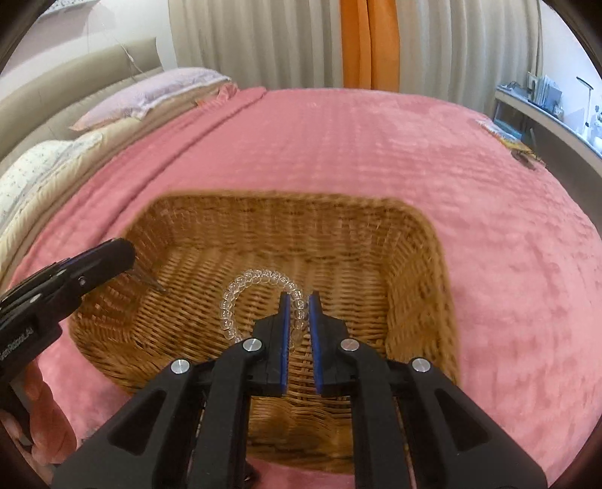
### Pick the nearer of the spot at (349, 249) and the spot at (189, 165).
The spot at (349, 249)

### How far is it from the spot at (189, 165) over to the spot at (195, 254)?
Around 27.9 cm

### Tell me the distance from the viewpoint to the spot at (473, 283).
Around 18.1 cm

### Check the photo: how much farther is the spot at (195, 254) than the spot at (243, 377)?
Around 17.1 cm

